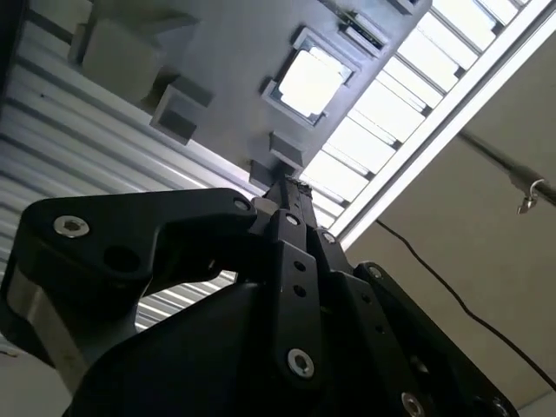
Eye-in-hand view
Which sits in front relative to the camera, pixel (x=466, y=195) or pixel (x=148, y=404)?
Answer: Pixel (x=148, y=404)
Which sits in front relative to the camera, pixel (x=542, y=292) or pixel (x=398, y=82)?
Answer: Pixel (x=398, y=82)
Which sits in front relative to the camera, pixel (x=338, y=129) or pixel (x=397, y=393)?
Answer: Pixel (x=397, y=393)
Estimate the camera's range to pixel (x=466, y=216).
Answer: 1.327 m
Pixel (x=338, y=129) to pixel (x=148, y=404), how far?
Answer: 0.301 m
